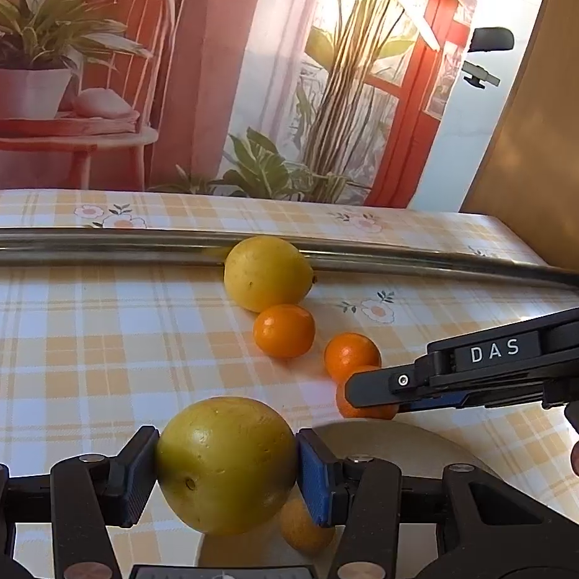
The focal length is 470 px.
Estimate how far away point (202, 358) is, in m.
0.291
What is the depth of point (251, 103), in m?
0.681
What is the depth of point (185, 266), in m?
0.352
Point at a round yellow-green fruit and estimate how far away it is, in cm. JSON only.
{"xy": [227, 463], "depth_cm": 11.7}
